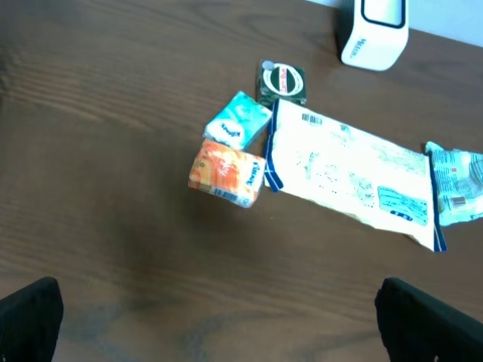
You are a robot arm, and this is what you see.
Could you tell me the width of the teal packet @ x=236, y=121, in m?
0.050 metres
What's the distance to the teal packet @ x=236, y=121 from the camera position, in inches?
14.8 inches
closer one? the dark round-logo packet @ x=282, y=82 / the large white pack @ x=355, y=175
The large white pack
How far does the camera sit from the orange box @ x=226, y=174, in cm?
34.5 centimetres
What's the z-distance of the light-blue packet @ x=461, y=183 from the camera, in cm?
39.1 centimetres
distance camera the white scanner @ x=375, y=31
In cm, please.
46.2 centimetres
